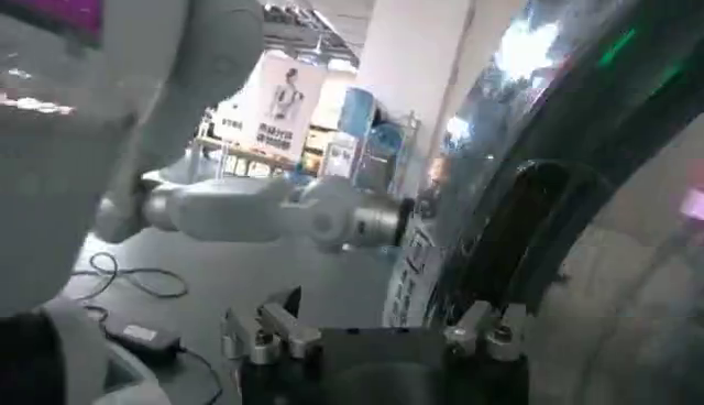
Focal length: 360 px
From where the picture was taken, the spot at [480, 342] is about 15.2 centimeters away.
